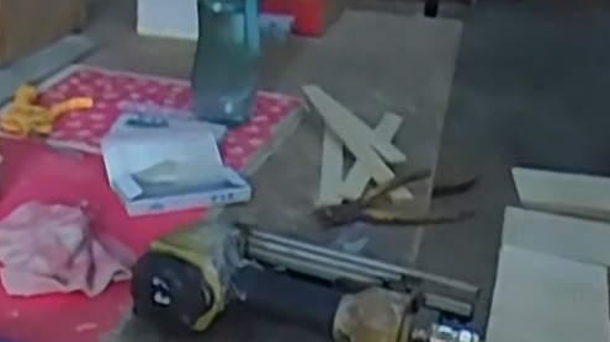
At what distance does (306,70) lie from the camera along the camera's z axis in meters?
1.576

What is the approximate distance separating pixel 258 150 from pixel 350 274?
0.343 metres

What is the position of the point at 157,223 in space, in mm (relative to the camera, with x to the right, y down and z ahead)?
(-140, 50, 868)

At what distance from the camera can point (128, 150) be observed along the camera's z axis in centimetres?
95.4

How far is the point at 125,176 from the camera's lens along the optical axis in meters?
0.907

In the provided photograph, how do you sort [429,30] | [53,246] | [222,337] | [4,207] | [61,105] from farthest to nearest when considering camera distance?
[429,30], [61,105], [4,207], [53,246], [222,337]

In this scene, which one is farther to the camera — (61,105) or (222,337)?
(61,105)

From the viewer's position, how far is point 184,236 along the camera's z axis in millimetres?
682

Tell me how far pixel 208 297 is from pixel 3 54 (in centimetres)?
75.9

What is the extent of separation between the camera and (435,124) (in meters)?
1.194

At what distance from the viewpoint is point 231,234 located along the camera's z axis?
73.5 centimetres

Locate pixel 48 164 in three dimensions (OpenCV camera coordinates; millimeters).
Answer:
(-265, -7, 941)

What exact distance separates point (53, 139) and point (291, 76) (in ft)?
1.956

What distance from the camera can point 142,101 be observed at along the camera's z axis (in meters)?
1.173

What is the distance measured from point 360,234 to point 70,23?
910 millimetres

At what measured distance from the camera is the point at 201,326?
67.0cm

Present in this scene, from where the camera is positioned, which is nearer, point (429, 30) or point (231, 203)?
point (231, 203)

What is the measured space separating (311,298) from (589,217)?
0.472 metres

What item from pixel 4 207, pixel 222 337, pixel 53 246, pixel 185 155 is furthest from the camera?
pixel 185 155

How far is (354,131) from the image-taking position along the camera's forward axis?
109.0 cm

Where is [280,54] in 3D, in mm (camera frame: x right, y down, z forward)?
(-42, -195, 1553)

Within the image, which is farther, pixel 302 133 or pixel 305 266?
pixel 302 133

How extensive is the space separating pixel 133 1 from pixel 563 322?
910mm
